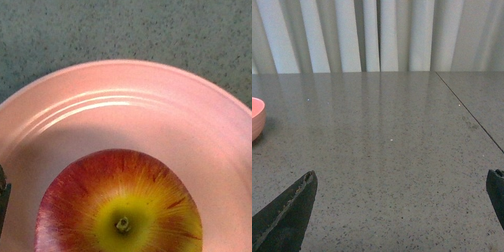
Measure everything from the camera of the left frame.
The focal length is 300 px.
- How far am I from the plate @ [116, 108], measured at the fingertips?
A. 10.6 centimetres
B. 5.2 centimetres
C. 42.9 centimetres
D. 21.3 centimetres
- A
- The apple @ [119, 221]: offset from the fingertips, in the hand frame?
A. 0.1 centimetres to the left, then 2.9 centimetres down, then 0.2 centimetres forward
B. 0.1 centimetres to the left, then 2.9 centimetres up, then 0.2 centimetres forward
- A
